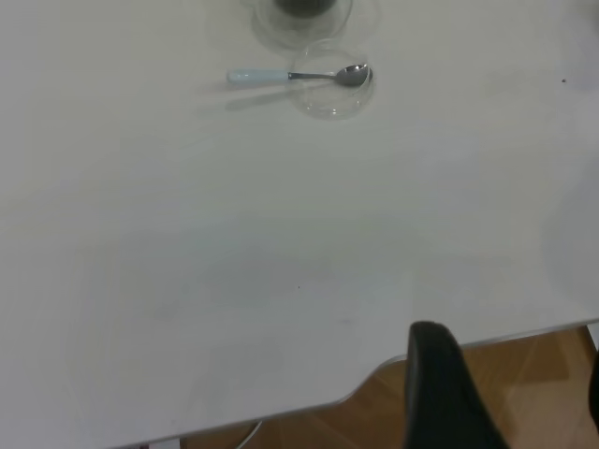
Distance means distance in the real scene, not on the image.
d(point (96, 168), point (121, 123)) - 5.3 cm
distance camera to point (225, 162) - 54.9 cm
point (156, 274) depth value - 50.2 cm
